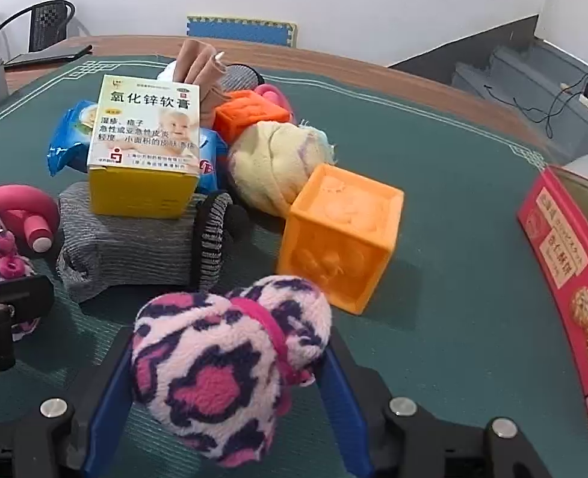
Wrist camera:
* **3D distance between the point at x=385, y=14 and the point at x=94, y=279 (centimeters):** 202.9
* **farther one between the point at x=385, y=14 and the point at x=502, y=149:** point at x=385, y=14
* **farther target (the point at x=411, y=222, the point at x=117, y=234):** point at x=411, y=222
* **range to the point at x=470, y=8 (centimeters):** 157.3
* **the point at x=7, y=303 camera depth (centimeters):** 10.8
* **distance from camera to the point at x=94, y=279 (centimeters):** 15.5
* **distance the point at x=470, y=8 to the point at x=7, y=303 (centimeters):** 224.8
